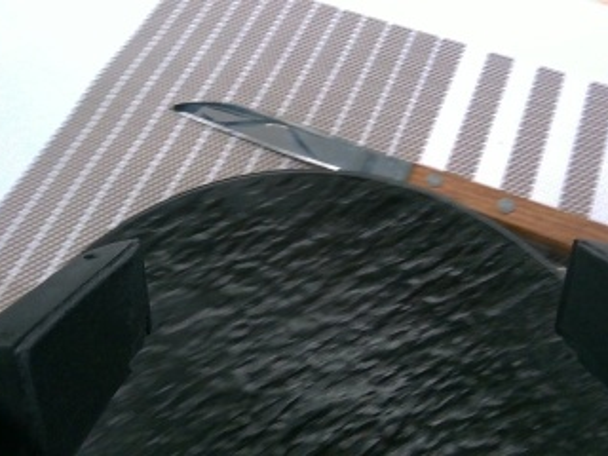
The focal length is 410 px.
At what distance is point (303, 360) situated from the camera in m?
0.132

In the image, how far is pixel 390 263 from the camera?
5.39 inches

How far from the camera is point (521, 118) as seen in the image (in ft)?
0.567

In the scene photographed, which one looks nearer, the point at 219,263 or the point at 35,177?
the point at 219,263

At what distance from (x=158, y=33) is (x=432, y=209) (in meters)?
0.160

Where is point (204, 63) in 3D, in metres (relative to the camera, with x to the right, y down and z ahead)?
(-0.047, -0.077, 0.194)

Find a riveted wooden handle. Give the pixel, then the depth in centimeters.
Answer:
(443, 181), 15.3 centimeters

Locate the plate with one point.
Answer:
[339,314]

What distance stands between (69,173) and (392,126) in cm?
13.9

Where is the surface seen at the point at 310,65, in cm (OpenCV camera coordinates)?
(0.3, -7.5, 19.1)

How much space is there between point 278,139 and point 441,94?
7.5cm

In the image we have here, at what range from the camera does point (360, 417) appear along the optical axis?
12.6cm

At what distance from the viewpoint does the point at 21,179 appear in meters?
0.177

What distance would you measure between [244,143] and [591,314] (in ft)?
0.451

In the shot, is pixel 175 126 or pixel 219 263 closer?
pixel 219 263

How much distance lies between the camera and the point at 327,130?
17.7 centimetres

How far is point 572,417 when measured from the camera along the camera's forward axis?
0.117 meters

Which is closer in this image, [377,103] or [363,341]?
[363,341]

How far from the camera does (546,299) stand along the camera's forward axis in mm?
125
